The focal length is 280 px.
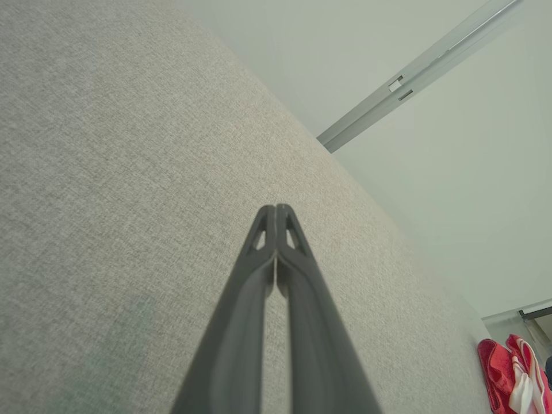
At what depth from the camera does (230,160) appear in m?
0.237

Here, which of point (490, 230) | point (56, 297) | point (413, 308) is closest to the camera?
point (56, 297)

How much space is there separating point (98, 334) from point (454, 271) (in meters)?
1.140

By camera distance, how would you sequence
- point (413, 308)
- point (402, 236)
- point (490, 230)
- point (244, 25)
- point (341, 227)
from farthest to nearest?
point (490, 230) → point (244, 25) → point (402, 236) → point (413, 308) → point (341, 227)

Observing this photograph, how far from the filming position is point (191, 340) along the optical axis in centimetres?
15.0

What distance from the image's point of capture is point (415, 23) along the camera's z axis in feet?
1.842

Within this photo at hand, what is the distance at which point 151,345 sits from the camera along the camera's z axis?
0.445 feet

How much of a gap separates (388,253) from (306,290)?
1.136ft

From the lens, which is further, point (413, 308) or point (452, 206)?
point (452, 206)

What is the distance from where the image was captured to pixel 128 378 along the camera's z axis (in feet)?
0.408

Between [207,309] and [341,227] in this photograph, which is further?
[341,227]

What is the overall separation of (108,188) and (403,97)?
70.0 centimetres

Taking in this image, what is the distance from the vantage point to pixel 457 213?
0.843m

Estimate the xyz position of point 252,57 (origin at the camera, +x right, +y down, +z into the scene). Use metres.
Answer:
(-0.056, -0.368, 0.659)

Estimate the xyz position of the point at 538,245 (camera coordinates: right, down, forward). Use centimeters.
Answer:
(82.3, 12.2, 86.1)

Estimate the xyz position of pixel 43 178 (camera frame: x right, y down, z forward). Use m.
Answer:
(-0.116, -0.014, 0.132)

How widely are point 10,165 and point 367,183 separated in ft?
2.699

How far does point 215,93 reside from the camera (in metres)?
0.273

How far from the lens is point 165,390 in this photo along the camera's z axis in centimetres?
13.2

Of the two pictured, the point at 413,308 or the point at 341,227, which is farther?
the point at 413,308

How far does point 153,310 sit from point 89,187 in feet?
0.244

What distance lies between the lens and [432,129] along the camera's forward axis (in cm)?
70.4

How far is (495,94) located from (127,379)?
2.737 feet
